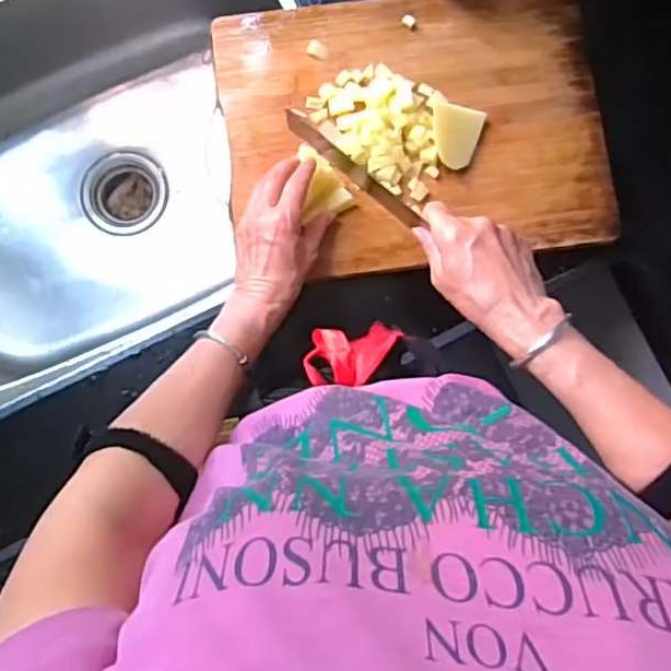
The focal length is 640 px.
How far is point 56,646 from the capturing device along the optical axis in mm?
280

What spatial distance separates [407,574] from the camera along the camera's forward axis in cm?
24.9

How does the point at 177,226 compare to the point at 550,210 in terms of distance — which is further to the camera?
the point at 177,226

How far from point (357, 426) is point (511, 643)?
0.552 ft

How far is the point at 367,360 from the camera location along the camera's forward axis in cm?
48.4

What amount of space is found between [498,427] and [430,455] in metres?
0.068

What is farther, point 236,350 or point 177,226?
point 177,226

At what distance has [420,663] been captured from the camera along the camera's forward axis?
22.0 centimetres

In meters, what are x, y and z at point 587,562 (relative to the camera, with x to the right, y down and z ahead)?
(0.094, 0.082, 0.257)

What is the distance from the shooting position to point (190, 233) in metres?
0.818

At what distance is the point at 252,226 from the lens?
0.537m

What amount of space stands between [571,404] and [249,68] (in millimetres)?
423

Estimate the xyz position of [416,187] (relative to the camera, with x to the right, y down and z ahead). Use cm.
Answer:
(7.8, -14.5, 60.5)

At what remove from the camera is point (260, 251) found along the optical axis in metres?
0.534

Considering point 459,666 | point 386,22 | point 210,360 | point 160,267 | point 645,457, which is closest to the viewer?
point 459,666

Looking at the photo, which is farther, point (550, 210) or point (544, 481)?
point (550, 210)

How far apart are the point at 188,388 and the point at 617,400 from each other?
0.287 metres

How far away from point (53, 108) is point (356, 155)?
0.470 metres

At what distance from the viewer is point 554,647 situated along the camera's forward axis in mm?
230

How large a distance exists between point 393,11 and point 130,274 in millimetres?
460

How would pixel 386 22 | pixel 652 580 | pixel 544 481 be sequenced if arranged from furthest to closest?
pixel 386 22 > pixel 544 481 > pixel 652 580

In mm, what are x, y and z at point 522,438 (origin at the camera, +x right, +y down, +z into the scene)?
(99, 52, 356)

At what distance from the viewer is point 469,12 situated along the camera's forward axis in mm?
611
